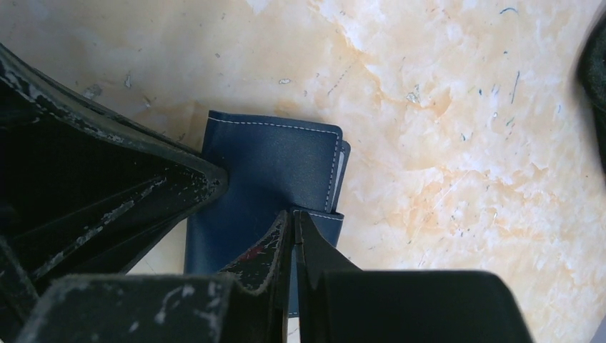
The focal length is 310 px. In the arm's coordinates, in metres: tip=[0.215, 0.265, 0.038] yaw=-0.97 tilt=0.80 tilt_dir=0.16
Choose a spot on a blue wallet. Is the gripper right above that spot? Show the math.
Blue wallet: pixel (283, 156)
Where the gripper would land: (277, 203)
Error right in the image ~ -0.003 m
Error up in the image ~ 0.027 m
Image right, in the arm's axes = (cos(yaw), sin(yaw)) = (cos(-0.97), sin(-0.97)) = (0.565, -0.825)
Image up, in the arm's axes = (-sin(yaw), cos(yaw)) = (0.825, 0.565)
Move = error right * image right + error up * image up = -0.003 * (0.565, -0.825) + 0.027 * (0.825, 0.565) = (0.021, 0.018) m
Goal = tip + move = (0.215, 0.265) + (0.021, 0.018) = (0.236, 0.283) m
Distance to move = sqrt(0.021**2 + 0.018**2) = 0.028 m
Lined up (within 0.02 m)? 0.028 >= 0.02, so no
